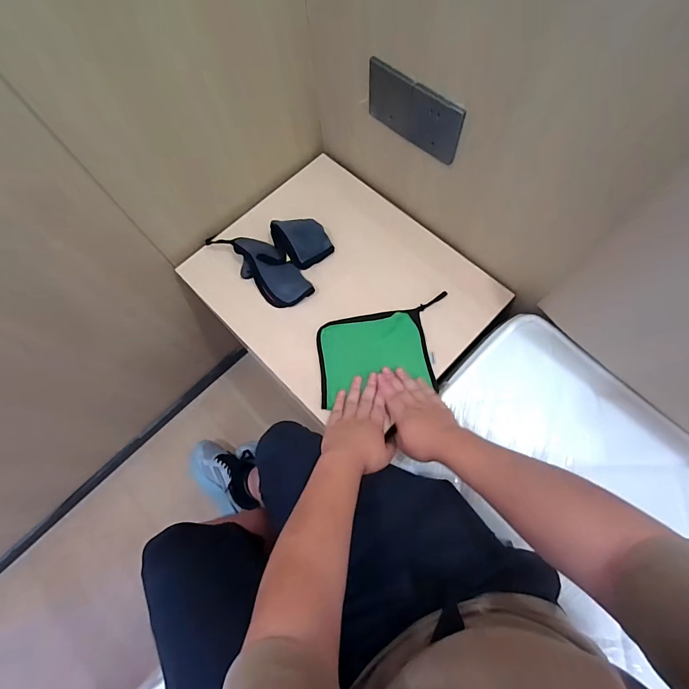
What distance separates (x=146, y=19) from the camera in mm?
456

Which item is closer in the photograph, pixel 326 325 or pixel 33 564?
pixel 326 325

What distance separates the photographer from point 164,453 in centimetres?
110.5

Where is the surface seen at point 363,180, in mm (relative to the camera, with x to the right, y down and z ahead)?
(39, -343, 762)

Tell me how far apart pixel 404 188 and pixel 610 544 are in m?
0.611

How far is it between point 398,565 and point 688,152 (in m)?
0.532

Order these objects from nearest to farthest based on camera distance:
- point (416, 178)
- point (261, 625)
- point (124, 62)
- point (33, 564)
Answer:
point (261, 625) → point (124, 62) → point (416, 178) → point (33, 564)

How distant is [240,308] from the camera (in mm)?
664

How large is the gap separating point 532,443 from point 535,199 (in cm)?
35.8

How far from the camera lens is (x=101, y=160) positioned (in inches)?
19.78

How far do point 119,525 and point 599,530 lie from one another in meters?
1.162

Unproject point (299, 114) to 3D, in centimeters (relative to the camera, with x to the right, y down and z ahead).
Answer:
(-8.3, -42.6, 67.5)

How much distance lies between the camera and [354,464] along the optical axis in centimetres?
47.0

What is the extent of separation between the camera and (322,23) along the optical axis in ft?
1.778

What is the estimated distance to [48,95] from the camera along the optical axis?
420 millimetres

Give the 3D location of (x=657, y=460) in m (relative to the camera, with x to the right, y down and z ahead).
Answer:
(0.465, 0.172, 0.543)

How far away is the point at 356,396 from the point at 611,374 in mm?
402

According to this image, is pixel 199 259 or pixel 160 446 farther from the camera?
pixel 160 446

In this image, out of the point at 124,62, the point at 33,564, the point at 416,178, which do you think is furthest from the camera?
the point at 33,564

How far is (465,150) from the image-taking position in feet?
1.709

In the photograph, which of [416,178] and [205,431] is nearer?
[416,178]

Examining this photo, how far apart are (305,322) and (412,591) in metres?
0.421

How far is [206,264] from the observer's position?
2.231 ft
